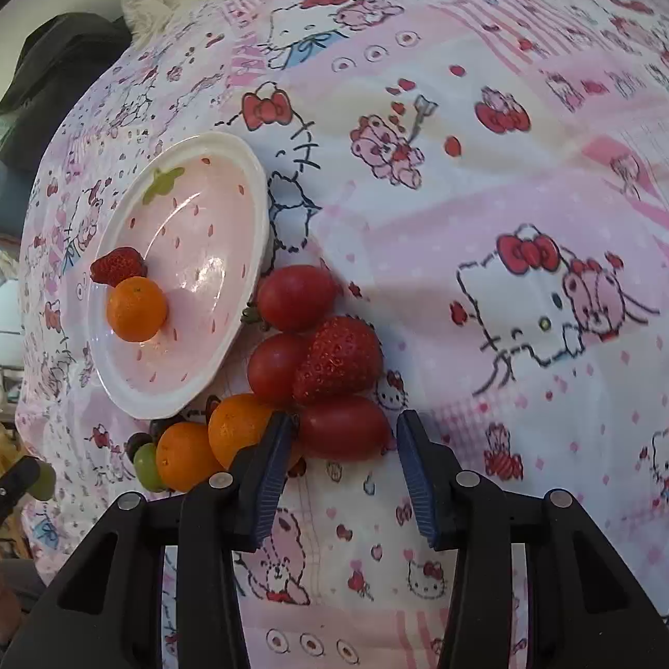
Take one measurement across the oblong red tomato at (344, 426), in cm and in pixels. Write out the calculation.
True size ≈ 2.5 cm
Endpoints: (344, 396), (345, 460)
Size in pixels = sqrt((345 - 344)^2 + (460 - 396)^2) = 64 px
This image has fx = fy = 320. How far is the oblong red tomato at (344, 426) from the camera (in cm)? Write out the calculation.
Distance from the camera = focal length * true size / size in pixels = 320 * 2.5 / 64 = 12.5 cm
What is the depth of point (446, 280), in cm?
11.4
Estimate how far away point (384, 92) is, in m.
0.131
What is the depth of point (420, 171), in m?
0.130
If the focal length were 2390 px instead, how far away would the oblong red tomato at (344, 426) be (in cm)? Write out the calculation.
Distance from the camera = focal length * true size / size in pixels = 2390 * 2.5 / 64 = 93.4 cm
